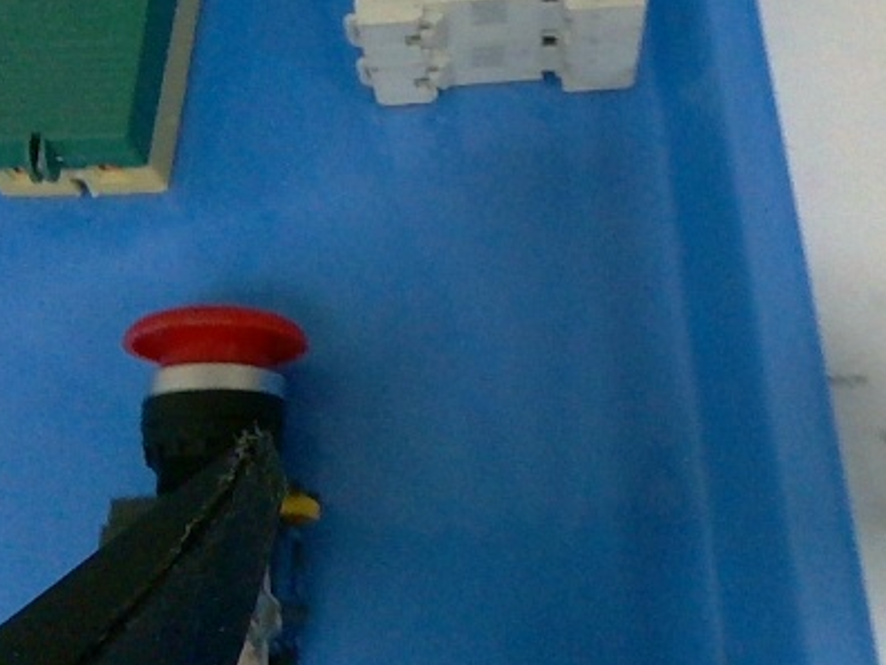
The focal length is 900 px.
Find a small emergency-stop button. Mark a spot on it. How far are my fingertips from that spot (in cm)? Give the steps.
Where the fingertips would meet: pixel (623, 448), depth ≈ 10.2 cm
Small emergency-stop button: pixel (218, 343), depth ≈ 18.4 cm
Ahead = object depth - fingertip depth = 18.4 - 10.2 = 8.2 cm
Right of the fingertips ≈ -7.6 cm
Down from the fingertips ≈ -0.4 cm
Distance = sqrt(ahead^2 + right^2 + down^2) = sqrt(8.2^2 + (-7.6)^2 + (-0.4)^2) = 11.2 cm
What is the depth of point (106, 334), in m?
0.22
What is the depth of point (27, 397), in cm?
21.2
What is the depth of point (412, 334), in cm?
22.2
